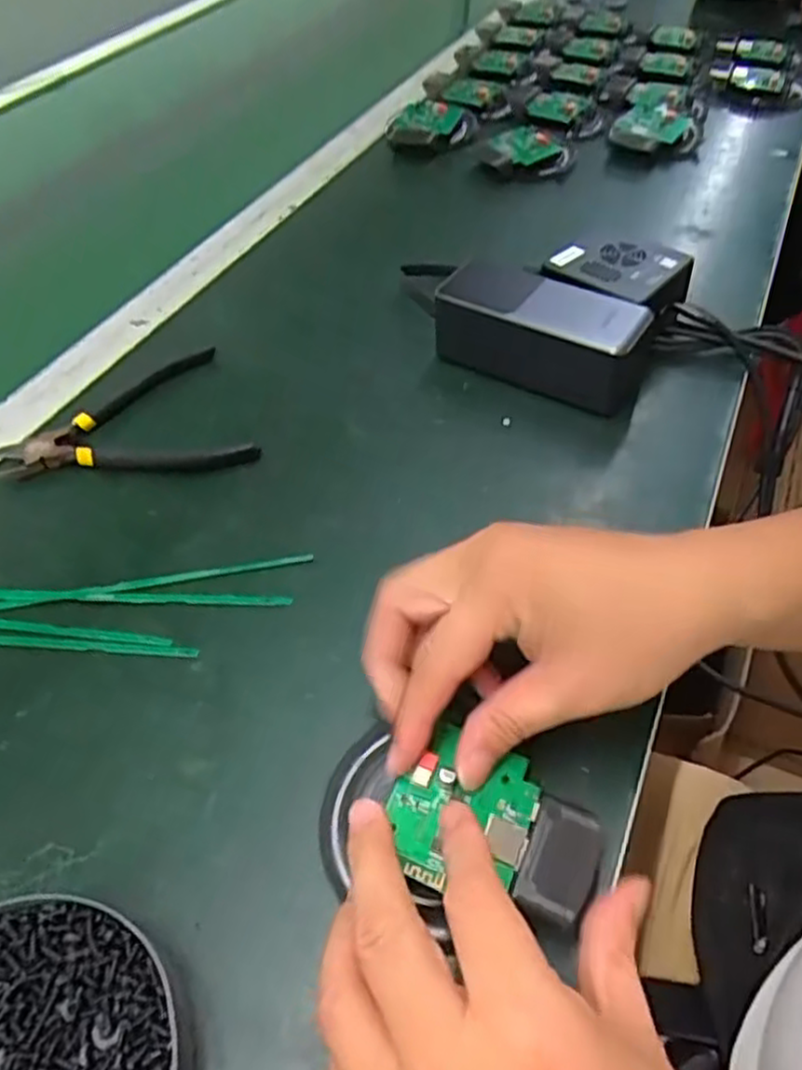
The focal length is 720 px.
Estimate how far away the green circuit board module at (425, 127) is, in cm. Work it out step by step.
Edge pixels: (388, 123), (476, 125)
Real size ~ 9.1 cm
Apparent size = sqrt((476 - 388)**2 + (125 - 123)**2) = 88 px
Depth = focal length * real size / apparent size = 720 * 9.1 / 88 = 74.5 cm
